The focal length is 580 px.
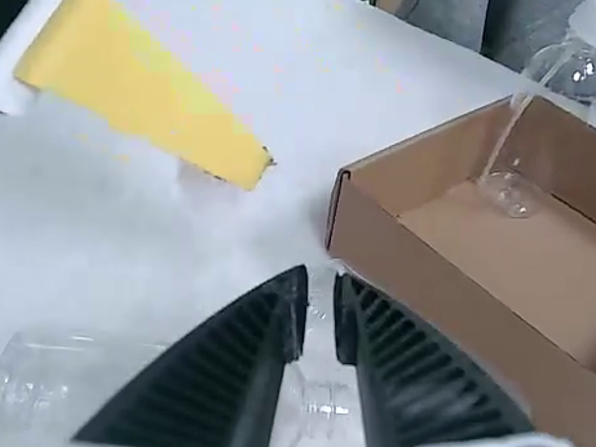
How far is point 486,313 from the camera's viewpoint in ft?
0.708

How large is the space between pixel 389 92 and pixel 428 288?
0.678 ft

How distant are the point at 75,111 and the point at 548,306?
0.916 ft

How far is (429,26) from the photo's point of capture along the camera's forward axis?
1.627 ft

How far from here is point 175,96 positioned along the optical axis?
16.3 centimetres

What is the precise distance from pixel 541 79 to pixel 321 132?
136mm

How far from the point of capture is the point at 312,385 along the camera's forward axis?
23.8cm

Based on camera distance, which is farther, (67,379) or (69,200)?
(69,200)

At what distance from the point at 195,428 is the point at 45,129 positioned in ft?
0.940

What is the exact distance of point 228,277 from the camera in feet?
0.897

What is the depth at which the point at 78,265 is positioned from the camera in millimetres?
270

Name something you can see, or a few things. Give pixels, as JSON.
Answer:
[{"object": "open cardboard box", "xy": [466, 275]}]

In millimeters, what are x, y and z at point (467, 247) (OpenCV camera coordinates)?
(88, 13, 297)

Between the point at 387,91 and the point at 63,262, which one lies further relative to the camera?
the point at 387,91

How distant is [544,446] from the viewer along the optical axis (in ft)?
0.256

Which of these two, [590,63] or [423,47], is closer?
[590,63]

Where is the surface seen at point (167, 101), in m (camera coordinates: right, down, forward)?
(-0.035, -0.033, 0.162)

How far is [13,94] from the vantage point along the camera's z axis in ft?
0.430
